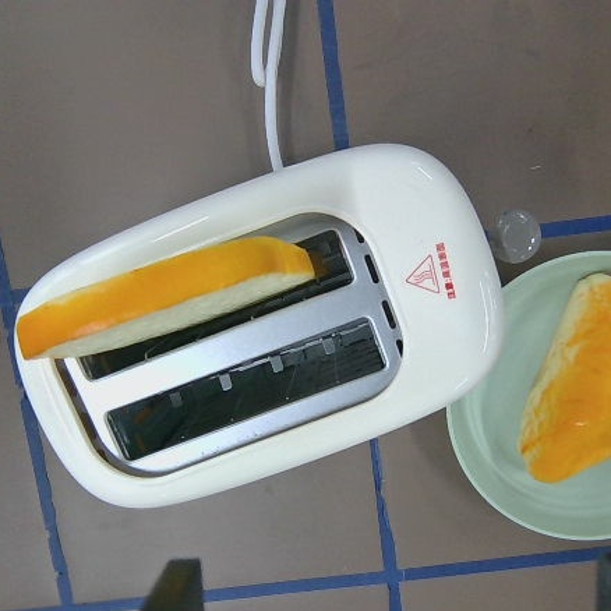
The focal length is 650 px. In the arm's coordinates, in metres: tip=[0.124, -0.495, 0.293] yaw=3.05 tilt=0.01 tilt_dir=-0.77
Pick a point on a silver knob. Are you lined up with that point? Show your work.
Silver knob: pixel (515, 232)
Going straight down, the gripper lands at: (377, 430)
Gap right in the image ≈ 0.066 m
Gap up in the image ≈ 0.088 m
Image right, in the arm's axes = (cos(yaw), sin(yaw)) = (cos(3.05), sin(3.05)) = (-0.996, 0.091)
Image up, in the arm's axes = (-sin(yaw), cos(yaw)) = (-0.091, -0.996)
Move = gap right * image right + gap up * image up = 0.066 * (-0.996, 0.091) + 0.088 * (-0.091, -0.996) = (-0.074, -0.082) m
Goal = tip + move = (0.124, -0.495) + (-0.074, -0.082) = (0.050, -0.577) m
Length of the move = sqrt((-0.074)^2 + (-0.082)^2) = 0.110 m
Lined up (within 0.02 m)? 0.110 >= 0.02, so no
